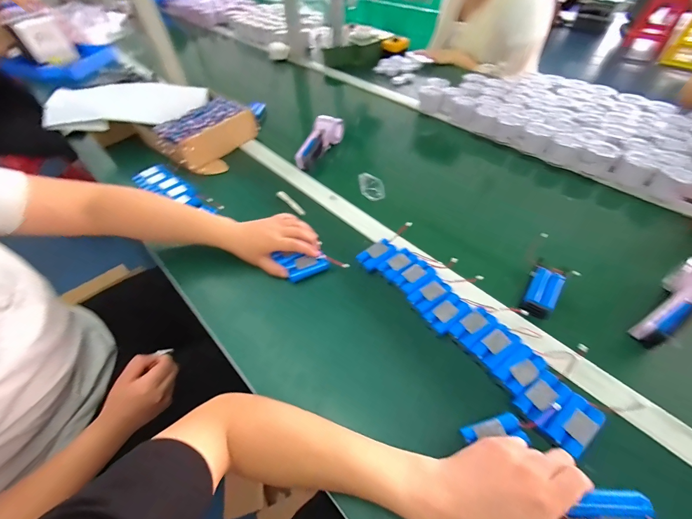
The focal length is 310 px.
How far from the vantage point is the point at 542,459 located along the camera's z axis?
0.915 feet

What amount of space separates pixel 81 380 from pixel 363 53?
48.58 inches

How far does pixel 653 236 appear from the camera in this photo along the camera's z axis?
623 mm

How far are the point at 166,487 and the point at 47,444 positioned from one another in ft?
1.320

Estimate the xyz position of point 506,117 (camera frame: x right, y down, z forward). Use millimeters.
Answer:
(378, -334, 722)

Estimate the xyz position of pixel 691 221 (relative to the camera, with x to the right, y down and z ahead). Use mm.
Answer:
(635, -70, 565)

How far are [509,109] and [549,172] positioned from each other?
181 mm

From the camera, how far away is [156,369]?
1.492ft

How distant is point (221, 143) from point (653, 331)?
32.89 inches

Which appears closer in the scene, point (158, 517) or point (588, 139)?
point (158, 517)

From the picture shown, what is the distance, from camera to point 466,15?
1.046 meters

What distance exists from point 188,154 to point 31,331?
1.356 ft

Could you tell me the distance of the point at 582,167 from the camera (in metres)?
0.638

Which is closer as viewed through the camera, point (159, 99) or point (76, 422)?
point (76, 422)

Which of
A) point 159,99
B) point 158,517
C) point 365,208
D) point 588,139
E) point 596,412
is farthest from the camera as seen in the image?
point 365,208

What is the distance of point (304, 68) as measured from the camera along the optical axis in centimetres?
118.3

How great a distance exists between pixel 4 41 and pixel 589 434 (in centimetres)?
200.7

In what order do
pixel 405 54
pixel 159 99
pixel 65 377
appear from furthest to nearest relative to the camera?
pixel 405 54
pixel 159 99
pixel 65 377

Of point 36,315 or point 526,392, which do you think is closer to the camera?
point 526,392

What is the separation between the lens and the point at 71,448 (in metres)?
0.395

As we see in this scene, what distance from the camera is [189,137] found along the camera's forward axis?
666mm

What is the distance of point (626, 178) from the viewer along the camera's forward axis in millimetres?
610

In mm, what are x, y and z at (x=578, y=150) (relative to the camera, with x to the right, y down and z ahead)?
(479, -223, 631)
